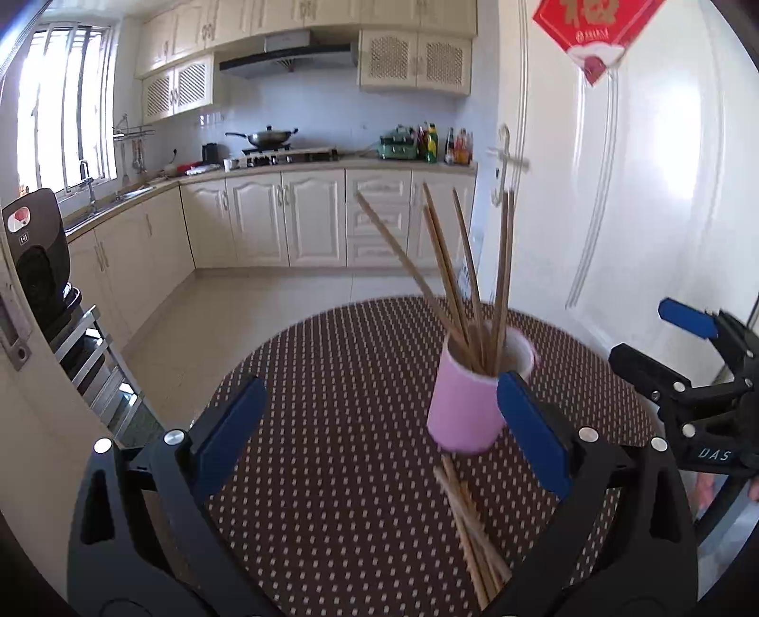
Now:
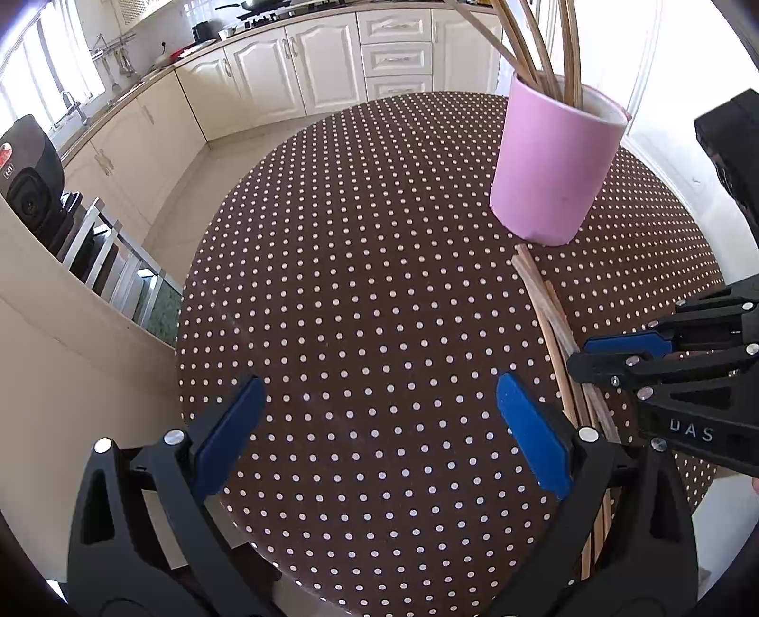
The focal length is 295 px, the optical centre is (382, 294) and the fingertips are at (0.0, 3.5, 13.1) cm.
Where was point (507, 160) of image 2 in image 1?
[437, 399]
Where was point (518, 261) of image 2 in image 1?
[440, 474]
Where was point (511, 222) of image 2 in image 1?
[440, 437]
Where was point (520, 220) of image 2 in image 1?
[447, 437]
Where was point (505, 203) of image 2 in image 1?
[436, 425]
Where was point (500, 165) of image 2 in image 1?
[433, 399]
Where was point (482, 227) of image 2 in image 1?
[418, 440]
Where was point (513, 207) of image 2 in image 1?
[442, 428]
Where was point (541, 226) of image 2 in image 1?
[461, 442]
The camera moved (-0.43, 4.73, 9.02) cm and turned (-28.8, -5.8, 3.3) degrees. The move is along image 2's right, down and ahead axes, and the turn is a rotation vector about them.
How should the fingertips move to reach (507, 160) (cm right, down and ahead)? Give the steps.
In image 1: (437, 399)
Lens distortion: too large to triangulate
Depth by eye: about 16.3 cm
Right of the camera: about 8.0 cm
Down from the camera: about -8.6 cm
From the fingertips = (right, down, depth) - fingertips = (8.0, -8.6, 16.3) - (0.0, 3.5, 13.1) = (8.0, -12.1, 3.2) cm
Between the fingers? no
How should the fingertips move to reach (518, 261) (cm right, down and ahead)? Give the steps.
In image 1: (440, 474)
Lens distortion: significant, but it mostly cancels in the depth
Without the rotation = (440, 474) rotated by (28.8, 5.8, -3.3) degrees = (466, 305)
Disparity in x = 466 - 518 = -52 px
Pixels from centre = 466 - 382 = 84 px
Depth = (focal length * move right - pixels from centre * move ahead) / disparity = (295 * (-0.43) - 84 * 9.02) / (-52) = (-126.85 - 757.68) / (-52) = -884.53 / (-52) = 17.0 cm
Right of the camera: about 8.5 cm
Down from the camera: about -2.1 cm
From the fingertips = (right, down, depth) - fingertips = (8.5, -2.1, 17.0) - (0.0, 3.5, 13.1) = (8.5, -5.6, 3.9) cm
Between the fingers? no
